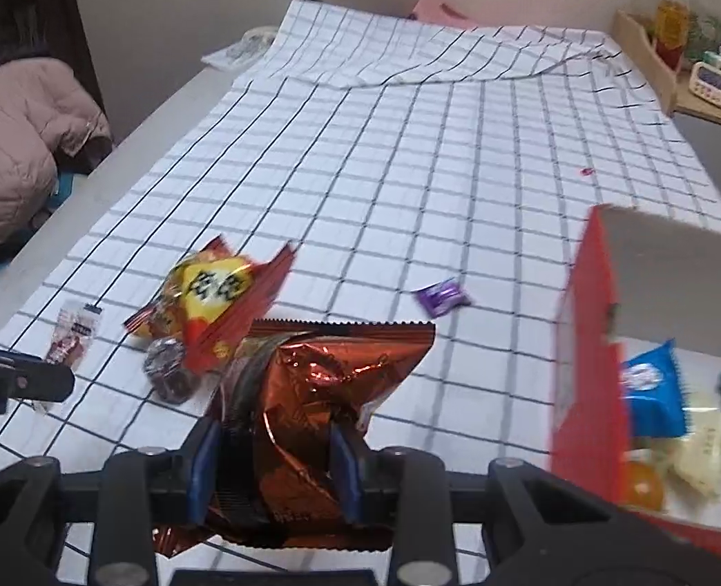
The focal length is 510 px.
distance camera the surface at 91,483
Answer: roughly 85 millimetres
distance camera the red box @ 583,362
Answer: roughly 284 millimetres
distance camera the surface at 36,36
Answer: roughly 2386 millimetres
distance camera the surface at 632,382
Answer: roughly 291 millimetres
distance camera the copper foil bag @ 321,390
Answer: roughly 140 millimetres
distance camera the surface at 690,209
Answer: roughly 518 millimetres
